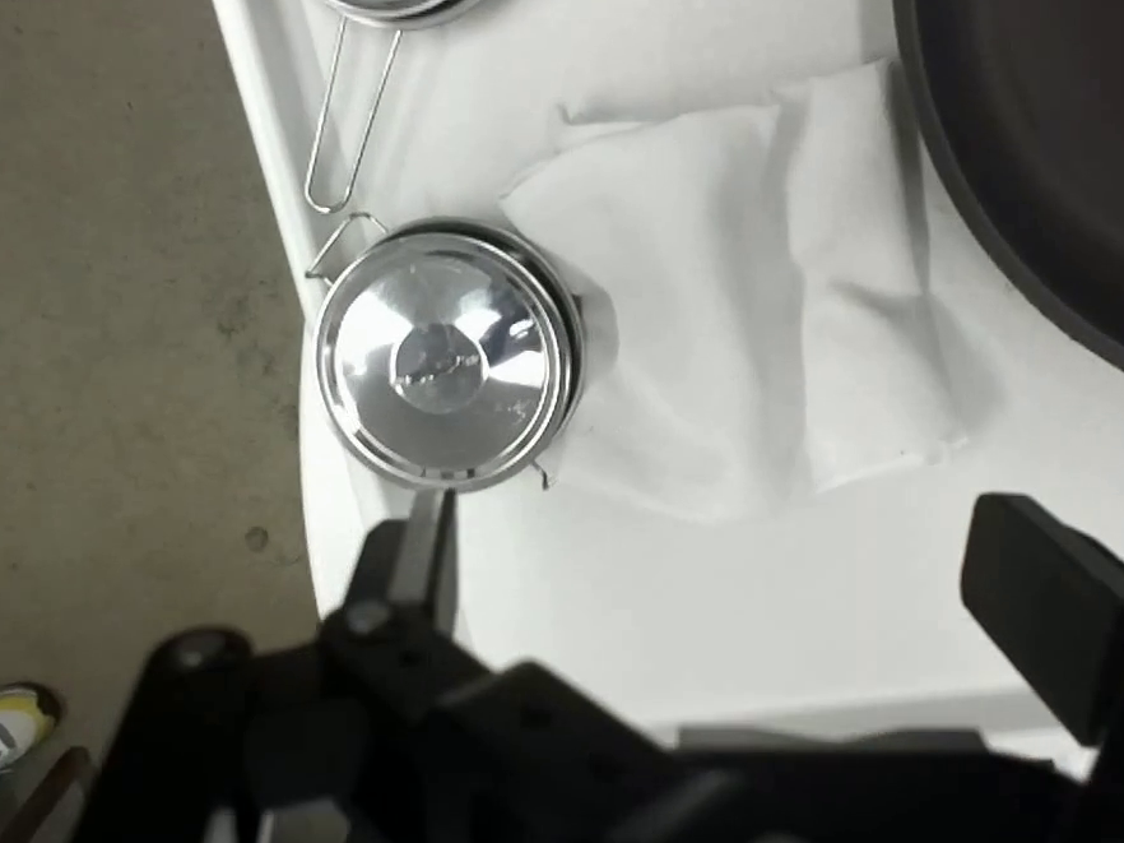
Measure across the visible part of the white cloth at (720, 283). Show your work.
True size ≈ 16.5 cm
Edges: (689, 114), (763, 513)
Size in the image = √((763 - 689)² + (513 - 114)²) = 406 px
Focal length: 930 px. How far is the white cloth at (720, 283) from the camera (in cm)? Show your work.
Distance = focal length · true size / size in the image = 930 · 16.5 / 406 = 37.8 cm
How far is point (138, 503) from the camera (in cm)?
136.3
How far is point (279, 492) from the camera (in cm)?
131.6
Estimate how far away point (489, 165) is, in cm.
37.8
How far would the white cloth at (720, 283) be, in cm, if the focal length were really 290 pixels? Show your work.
Distance = focal length · true size / size in the image = 290 · 16.5 / 406 = 11.8 cm
